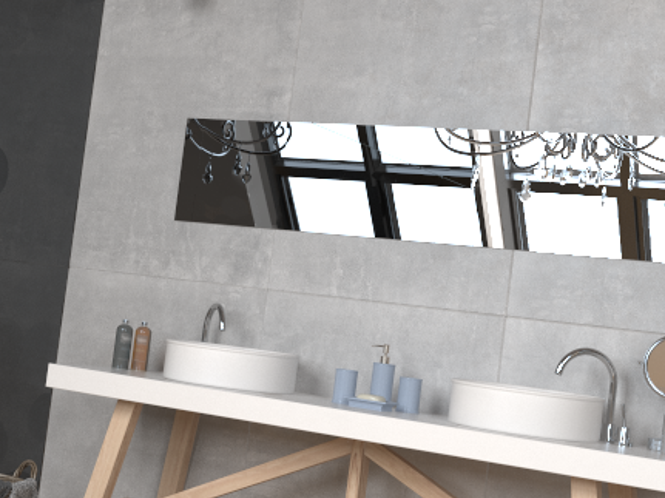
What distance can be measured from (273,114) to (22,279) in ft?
3.58

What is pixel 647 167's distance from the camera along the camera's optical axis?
13.8 ft

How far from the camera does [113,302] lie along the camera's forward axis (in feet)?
16.5

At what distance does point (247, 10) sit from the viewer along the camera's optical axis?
16.1 feet

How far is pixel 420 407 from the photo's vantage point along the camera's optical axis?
445cm

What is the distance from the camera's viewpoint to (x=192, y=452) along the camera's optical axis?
4.81 metres

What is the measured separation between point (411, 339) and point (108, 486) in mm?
1090

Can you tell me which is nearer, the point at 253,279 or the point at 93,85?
the point at 253,279

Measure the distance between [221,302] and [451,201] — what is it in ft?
3.01

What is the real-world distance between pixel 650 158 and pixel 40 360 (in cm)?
230

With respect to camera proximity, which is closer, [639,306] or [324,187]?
[639,306]

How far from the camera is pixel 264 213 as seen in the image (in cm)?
478

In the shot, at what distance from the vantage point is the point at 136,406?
440 cm

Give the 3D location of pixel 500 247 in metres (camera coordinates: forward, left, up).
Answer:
(4.39, -0.53, 0.00)

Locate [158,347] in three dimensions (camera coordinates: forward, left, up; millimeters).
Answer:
(4920, 631, -357)

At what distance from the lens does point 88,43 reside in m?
5.13

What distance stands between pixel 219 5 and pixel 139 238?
0.90 meters

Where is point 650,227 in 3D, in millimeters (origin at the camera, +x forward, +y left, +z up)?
(4190, -951, 65)

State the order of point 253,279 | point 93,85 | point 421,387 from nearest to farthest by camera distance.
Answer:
1. point 421,387
2. point 253,279
3. point 93,85

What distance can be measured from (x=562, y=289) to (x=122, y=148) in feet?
5.78

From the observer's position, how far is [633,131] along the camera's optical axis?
4251 mm

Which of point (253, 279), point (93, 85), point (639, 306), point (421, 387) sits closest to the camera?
point (639, 306)

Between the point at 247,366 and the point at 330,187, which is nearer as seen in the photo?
the point at 247,366
